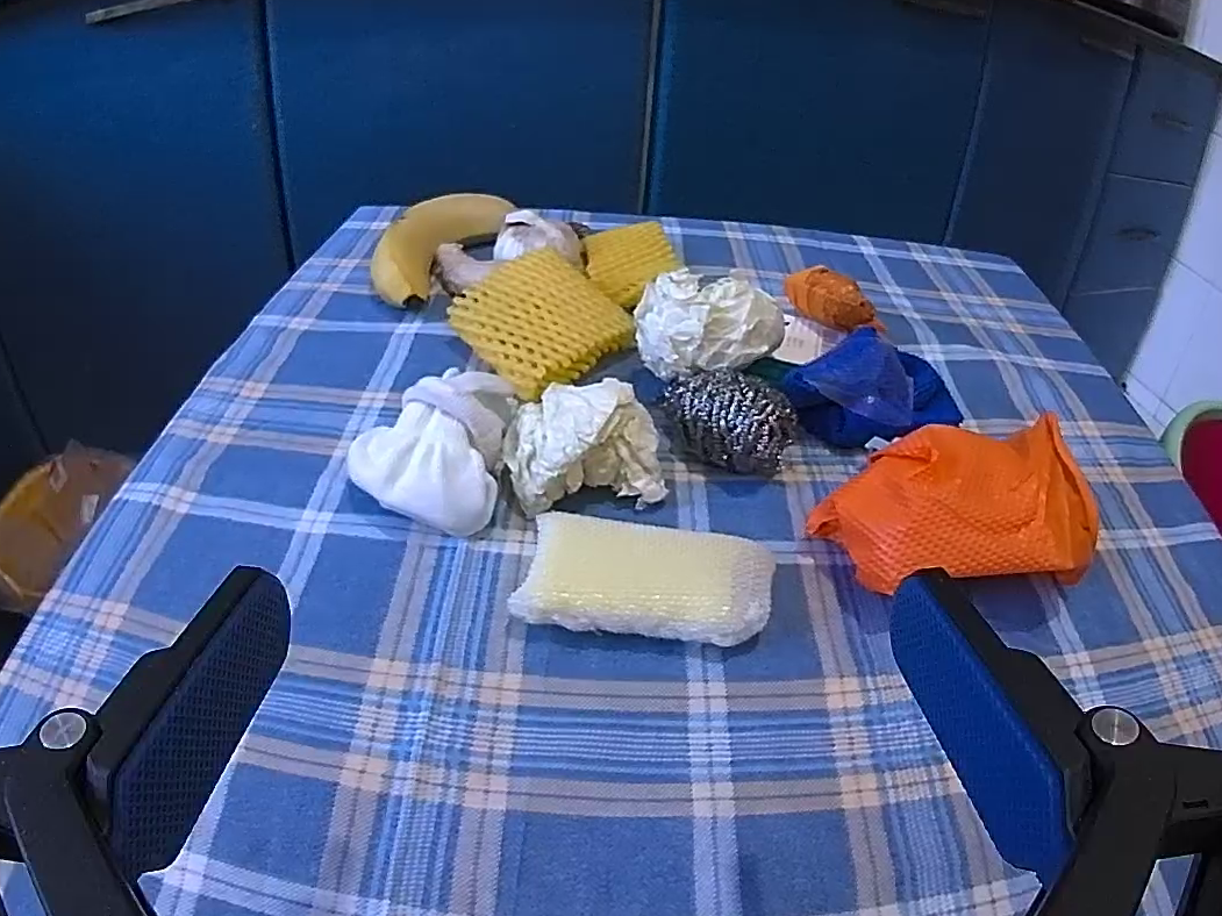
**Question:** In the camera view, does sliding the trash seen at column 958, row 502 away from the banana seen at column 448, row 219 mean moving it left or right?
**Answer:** Right

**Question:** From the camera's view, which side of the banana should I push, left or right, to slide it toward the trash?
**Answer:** Left

